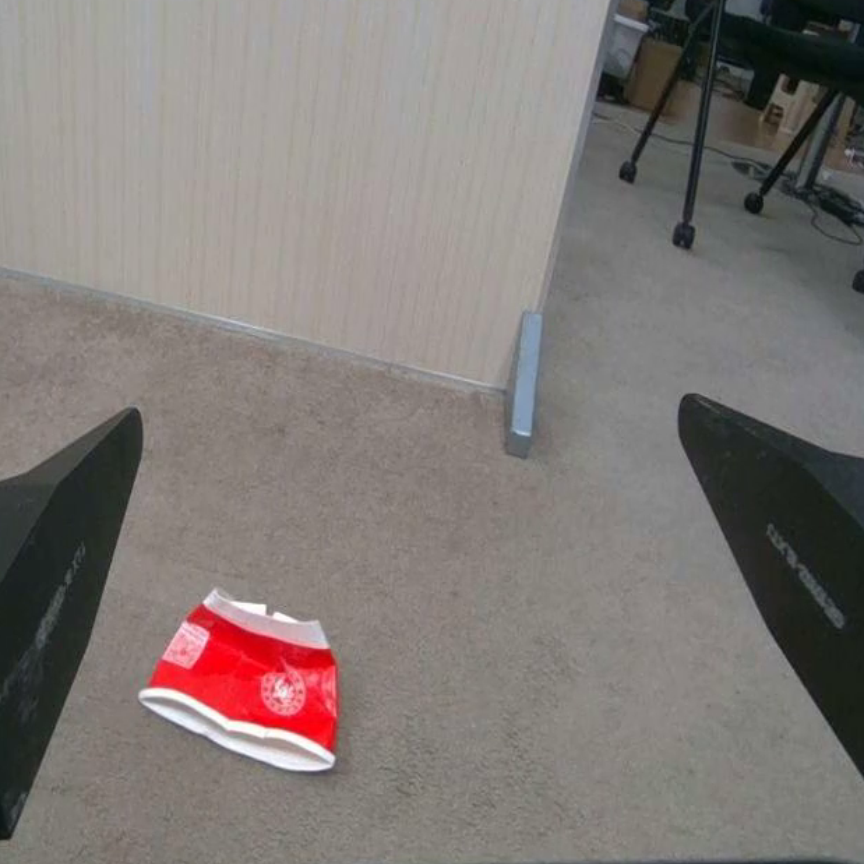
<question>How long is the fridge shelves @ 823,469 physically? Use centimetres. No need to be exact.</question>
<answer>I can't see the fridge shelves here.</answer>
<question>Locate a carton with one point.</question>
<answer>249,681</answer>
